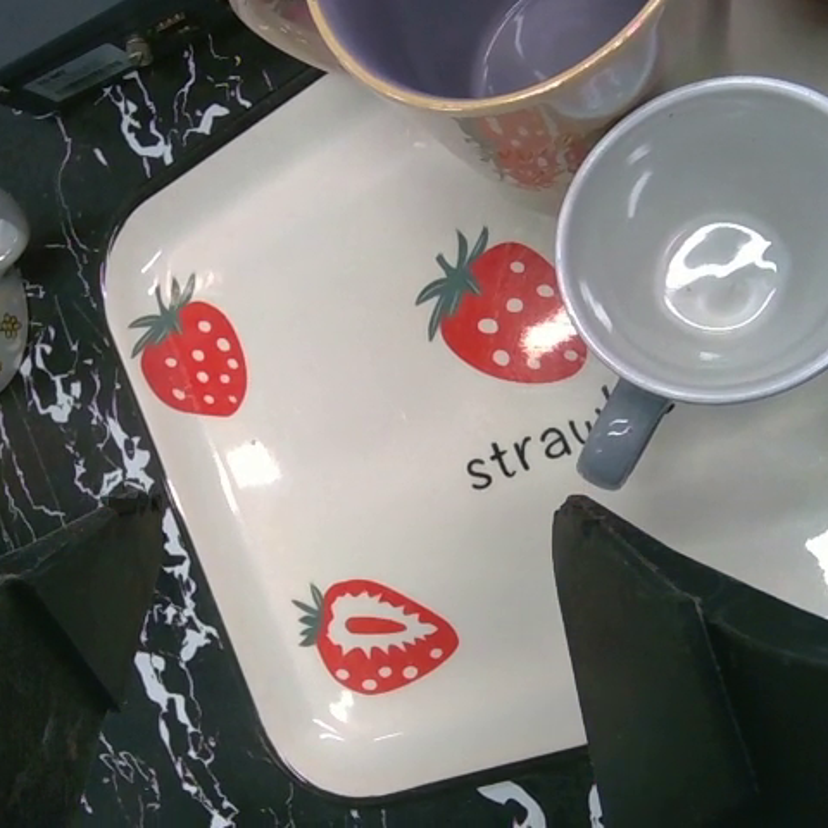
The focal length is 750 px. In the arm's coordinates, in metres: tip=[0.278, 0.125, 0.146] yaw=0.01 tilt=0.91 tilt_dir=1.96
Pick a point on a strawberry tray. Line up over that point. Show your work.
Strawberry tray: at (366, 440)
Where the gripper would land: (521, 454)
Gap right in the image: about -0.061 m
Gap up in the image: about 0.004 m
Image right, in the arm's axes = (cos(yaw), sin(yaw)) = (cos(0.01), sin(0.01)) = (1.000, 0.010)
Image up, in the arm's axes = (-sin(yaw), cos(yaw)) = (-0.010, 1.000)
Move = gap right * image right + gap up * image up = -0.061 * (1.000, 0.010) + 0.004 * (-0.010, 1.000) = (-0.061, 0.003) m
Target = tip + move = (0.278, 0.125) + (-0.061, 0.003) = (0.217, 0.128) m
Length of the move = sqrt((-0.061)^2 + 0.003^2) = 0.061 m
Lined up to begin with (within 0.02 m)? 0.061 >= 0.02, so no
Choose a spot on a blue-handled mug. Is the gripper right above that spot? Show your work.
Blue-handled mug: at (763, 311)
Where the gripper would land: (521, 454)
Gap right in the image: about 0.076 m
Gap up in the image: about 0.045 m
Image right, in the arm's axes = (cos(yaw), sin(yaw)) = (cos(0.01), sin(0.01)) = (1.000, 0.010)
Image up, in the arm's axes = (-sin(yaw), cos(yaw)) = (-0.010, 1.000)
Move = gap right * image right + gap up * image up = 0.076 * (1.000, 0.010) + 0.045 * (-0.010, 1.000) = (0.076, 0.046) m
Target = tip + move = (0.278, 0.125) + (0.076, 0.046) = (0.354, 0.171) m
Length of the move = sqrt(0.076^2 + 0.046^2) = 0.089 m
Lined up (within 0.02 m)? 0.089 >= 0.02, so no
